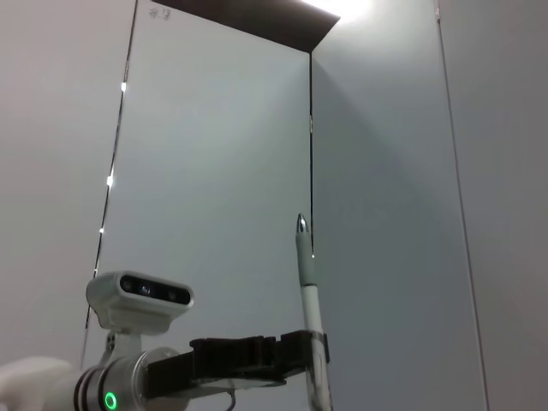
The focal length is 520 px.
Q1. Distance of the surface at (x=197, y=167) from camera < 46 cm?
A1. Nope.

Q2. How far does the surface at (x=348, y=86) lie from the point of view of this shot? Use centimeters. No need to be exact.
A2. 105 cm.

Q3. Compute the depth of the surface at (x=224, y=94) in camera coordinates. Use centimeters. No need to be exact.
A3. 109 cm.

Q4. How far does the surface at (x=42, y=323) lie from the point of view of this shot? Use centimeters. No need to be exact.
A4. 80 cm.

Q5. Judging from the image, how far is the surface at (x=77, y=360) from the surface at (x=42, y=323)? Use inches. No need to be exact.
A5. 3 in.

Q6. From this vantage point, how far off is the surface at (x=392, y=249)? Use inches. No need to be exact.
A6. 32 in.

